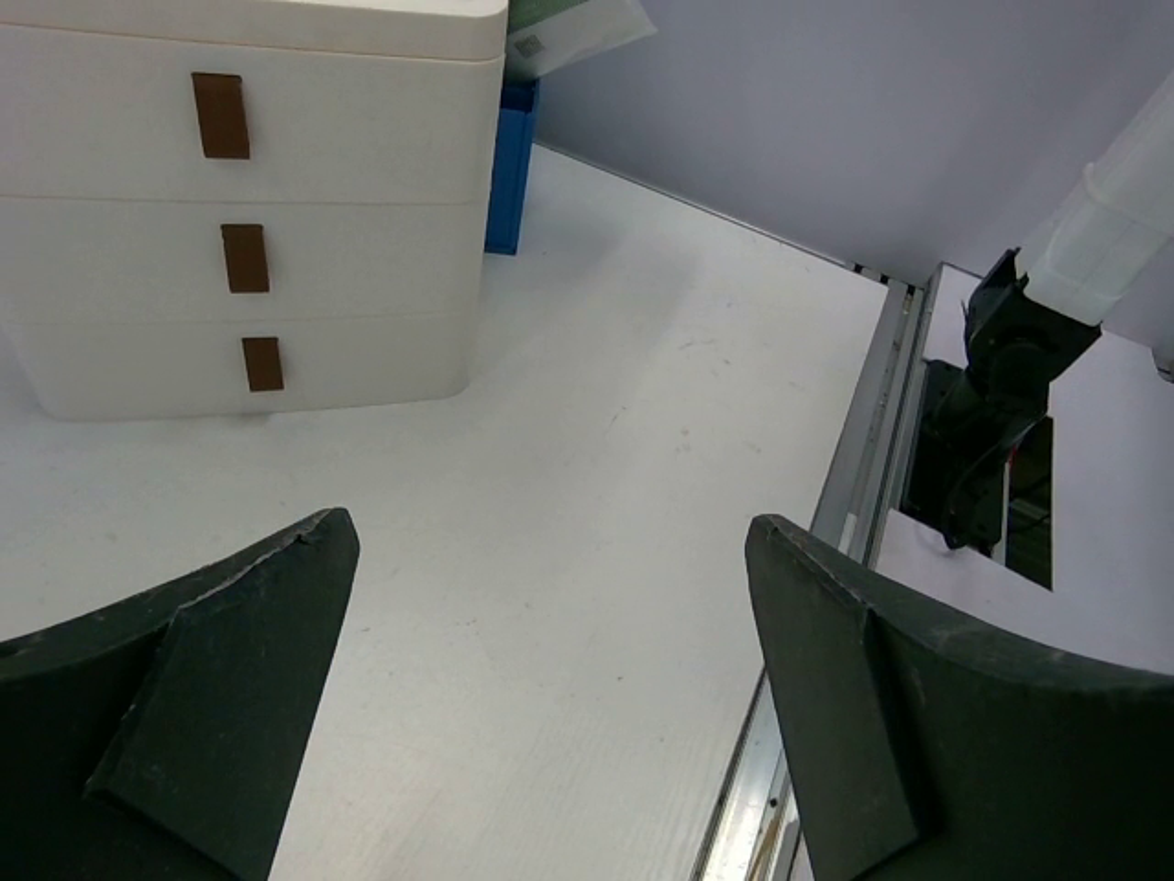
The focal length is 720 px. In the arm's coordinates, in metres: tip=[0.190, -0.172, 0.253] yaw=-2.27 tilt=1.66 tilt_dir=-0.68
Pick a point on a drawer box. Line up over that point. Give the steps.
Drawer box: at (239, 221)
Going straight down, the gripper lands at: (471, 861)
Offset right in the picture ~ -0.158 m
Offset up in the picture ~ 0.250 m
Picture right, in the arm's axes = (cos(yaw), sin(yaw)) = (cos(-2.27), sin(-2.27)) = (-0.644, -0.765)
Picture up, in the arm's axes = (-sin(yaw), cos(yaw)) = (0.765, -0.644)
Move = offset right * picture right + offset up * picture up = -0.158 * (-0.644, -0.765) + 0.250 * (0.765, -0.644) = (0.293, -0.040) m
Target = tip + move = (0.190, -0.172) + (0.293, -0.040) = (0.483, -0.212) m
Distance to move = sqrt(0.293**2 + (-0.040)**2) = 0.296 m
Lined up already (within 0.02 m)? 0.296 >= 0.02, so no
